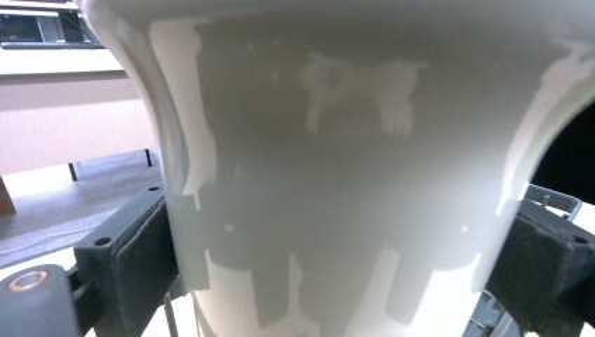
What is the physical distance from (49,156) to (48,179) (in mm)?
742

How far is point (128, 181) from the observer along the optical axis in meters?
1.855

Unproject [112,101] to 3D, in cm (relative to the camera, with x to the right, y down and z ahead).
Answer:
(-80.7, -29.2, 132.2)

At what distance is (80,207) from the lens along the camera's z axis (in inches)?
62.23

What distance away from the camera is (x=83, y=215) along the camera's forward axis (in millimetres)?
1517

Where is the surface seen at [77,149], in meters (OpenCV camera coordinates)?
(-0.958, -0.084, 1.317)

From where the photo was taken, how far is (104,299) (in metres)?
0.062

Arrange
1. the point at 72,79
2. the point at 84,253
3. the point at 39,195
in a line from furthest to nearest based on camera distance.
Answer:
the point at 39,195, the point at 72,79, the point at 84,253

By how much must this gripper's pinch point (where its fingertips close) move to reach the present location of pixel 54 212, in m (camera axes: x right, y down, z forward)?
(-1.241, 0.215, 1.412)

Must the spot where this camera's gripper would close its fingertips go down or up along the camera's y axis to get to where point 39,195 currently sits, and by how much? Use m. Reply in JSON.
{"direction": "down", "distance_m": 0.141}

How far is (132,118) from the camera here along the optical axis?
4.592 ft

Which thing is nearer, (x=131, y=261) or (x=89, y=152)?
(x=131, y=261)

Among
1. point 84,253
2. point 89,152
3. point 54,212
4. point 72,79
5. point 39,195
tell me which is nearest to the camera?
point 84,253

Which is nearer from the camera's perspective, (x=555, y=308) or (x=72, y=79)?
(x=555, y=308)

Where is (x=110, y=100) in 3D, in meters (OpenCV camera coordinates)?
(-0.816, -0.297, 1.315)

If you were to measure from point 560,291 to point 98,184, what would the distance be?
214.7 centimetres

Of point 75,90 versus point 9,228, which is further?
point 9,228

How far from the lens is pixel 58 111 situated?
1.225 m

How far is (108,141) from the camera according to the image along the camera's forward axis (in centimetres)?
137.5

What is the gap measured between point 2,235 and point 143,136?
0.742 meters

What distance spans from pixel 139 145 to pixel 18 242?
2.110 feet

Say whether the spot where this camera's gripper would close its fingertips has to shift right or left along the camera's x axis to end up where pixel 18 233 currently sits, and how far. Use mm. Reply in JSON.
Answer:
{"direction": "left", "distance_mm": 1271}

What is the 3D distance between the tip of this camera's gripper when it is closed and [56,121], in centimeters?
151.2

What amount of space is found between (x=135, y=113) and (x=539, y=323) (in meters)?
1.583

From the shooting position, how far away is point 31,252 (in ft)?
4.178

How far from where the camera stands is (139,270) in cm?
6.8

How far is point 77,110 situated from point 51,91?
106 mm
